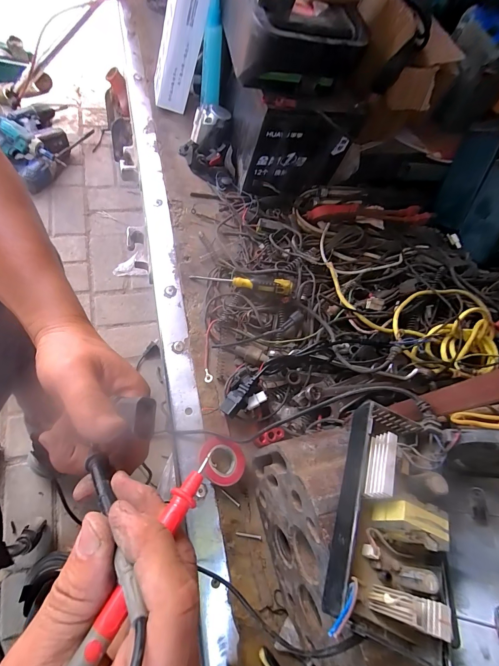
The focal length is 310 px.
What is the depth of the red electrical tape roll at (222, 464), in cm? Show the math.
Opposite edges: (222, 437), (222, 487)
Actual span across the line of sight: about 6.5 cm
Span in pixels = 487 - 437 = 50 px
Distance = focal length * actual span / span in pixels = 310 * 6.5 / 50 = 40.3 cm
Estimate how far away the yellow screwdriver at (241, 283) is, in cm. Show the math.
Opposite edges: (189, 275), (293, 290)
Actual span across the line of sight: about 17.0 cm
Span in pixels = sqrt((293 - 189)^2 + (290 - 275)^2) = 105 px
Distance = focal length * actual span / span in pixels = 310 * 17.0 / 105 = 50.2 cm
